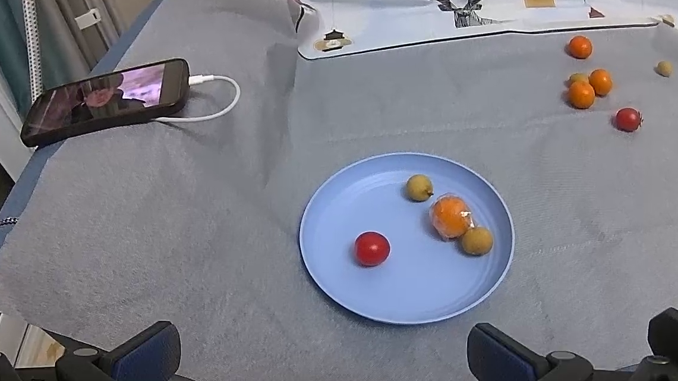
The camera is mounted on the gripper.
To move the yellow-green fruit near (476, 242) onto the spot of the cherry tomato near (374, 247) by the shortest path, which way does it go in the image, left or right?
Left.
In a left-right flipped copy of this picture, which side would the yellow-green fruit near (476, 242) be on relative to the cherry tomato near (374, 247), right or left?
Left.
